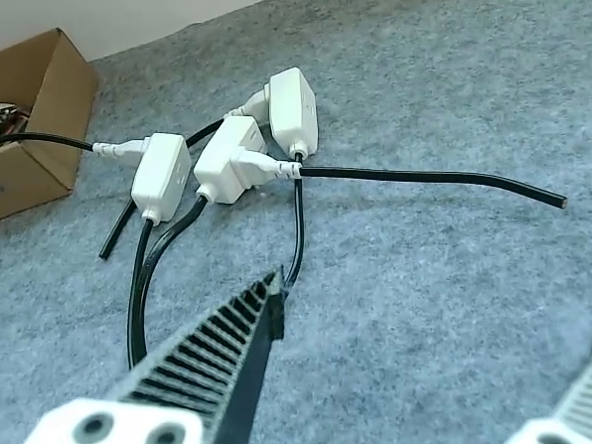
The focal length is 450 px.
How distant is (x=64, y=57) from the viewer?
0.352 m

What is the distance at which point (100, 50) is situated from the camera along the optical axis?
41.9 cm

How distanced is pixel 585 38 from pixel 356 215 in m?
0.172

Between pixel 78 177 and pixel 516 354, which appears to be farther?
pixel 78 177

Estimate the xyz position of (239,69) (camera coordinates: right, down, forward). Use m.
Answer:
(-0.043, -0.118, 0.345)

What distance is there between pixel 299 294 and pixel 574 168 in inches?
5.57

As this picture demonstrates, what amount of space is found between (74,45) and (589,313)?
0.442 m

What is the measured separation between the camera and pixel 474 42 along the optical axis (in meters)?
0.283

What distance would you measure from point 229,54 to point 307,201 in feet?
0.589

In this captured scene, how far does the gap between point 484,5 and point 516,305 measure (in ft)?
0.720

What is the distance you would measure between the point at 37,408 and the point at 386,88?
25.9 centimetres

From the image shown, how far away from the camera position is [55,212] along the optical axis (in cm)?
30.7

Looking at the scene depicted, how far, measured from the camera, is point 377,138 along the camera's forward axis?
0.258 m

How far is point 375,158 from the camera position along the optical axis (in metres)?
0.249

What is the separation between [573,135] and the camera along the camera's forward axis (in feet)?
0.722

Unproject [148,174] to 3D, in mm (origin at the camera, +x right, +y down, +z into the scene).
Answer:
(-83, -27, 255)

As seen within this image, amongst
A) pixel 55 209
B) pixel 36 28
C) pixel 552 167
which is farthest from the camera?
pixel 36 28

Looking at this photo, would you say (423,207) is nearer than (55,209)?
Yes

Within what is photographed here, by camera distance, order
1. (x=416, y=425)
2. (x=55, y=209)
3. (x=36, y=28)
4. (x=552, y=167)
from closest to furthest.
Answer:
(x=416, y=425) → (x=552, y=167) → (x=55, y=209) → (x=36, y=28)

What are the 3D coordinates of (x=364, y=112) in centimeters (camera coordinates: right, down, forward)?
(4.2, -6.7, 27.5)

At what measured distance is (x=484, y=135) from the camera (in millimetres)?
236

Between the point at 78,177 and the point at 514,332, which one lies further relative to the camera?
the point at 78,177

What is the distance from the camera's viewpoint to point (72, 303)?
0.253 m
